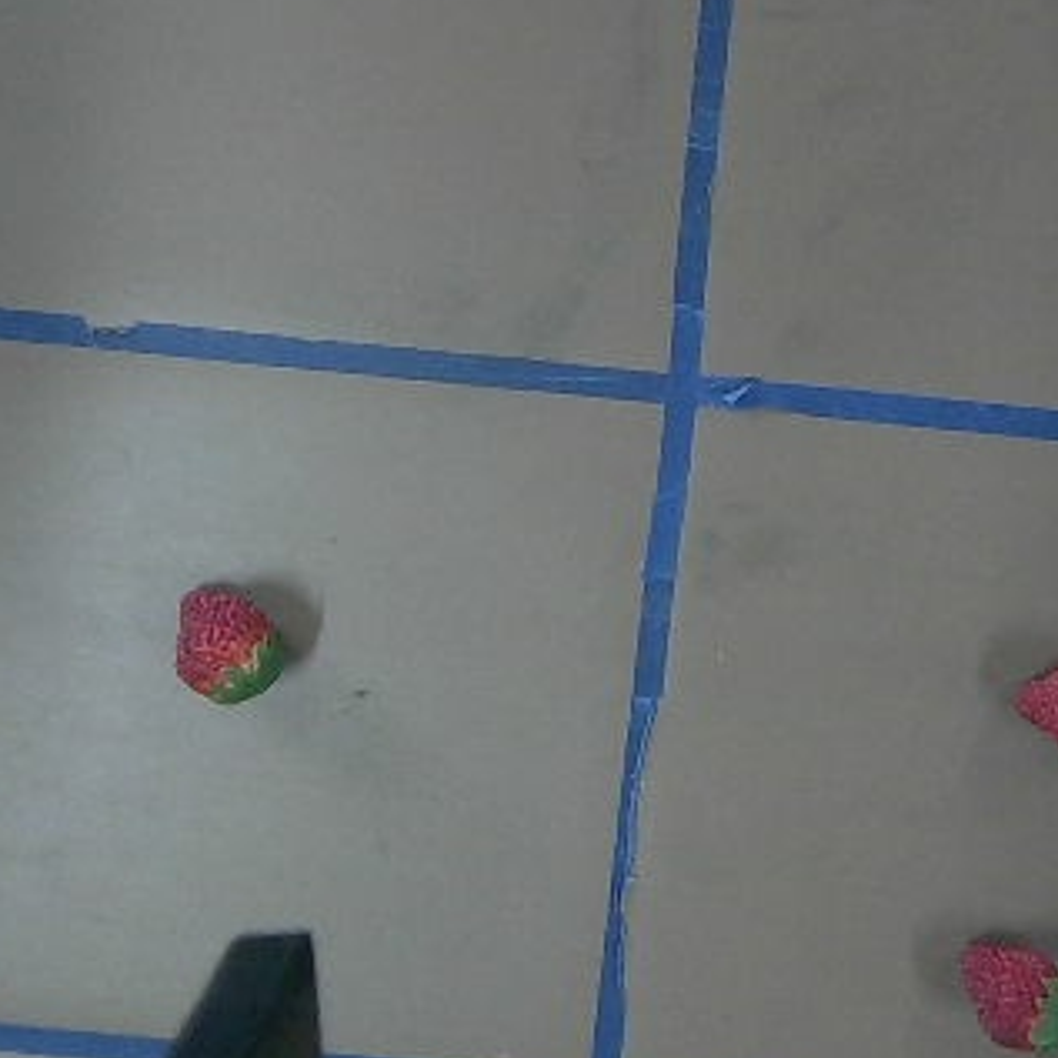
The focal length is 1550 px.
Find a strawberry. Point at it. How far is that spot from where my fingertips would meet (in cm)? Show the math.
Where the fingertips would meet: at (779, 963), depth ≈ 16.0 cm
Strawberry: at (231, 652), depth ≈ 47.3 cm
Ahead = object depth − fingertip depth = 47.3 − 16.0 = 31.3 cm
Right of the fingertips ≈ -14.3 cm
Down from the fingertips ≈ 1.8 cm
Distance = √(ahead² + right² + down²) = √(31.3² + (-14.3)² + 1.8²) = 34.5 cm
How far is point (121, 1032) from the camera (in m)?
0.514
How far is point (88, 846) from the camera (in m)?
0.507
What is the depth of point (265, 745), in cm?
50.5
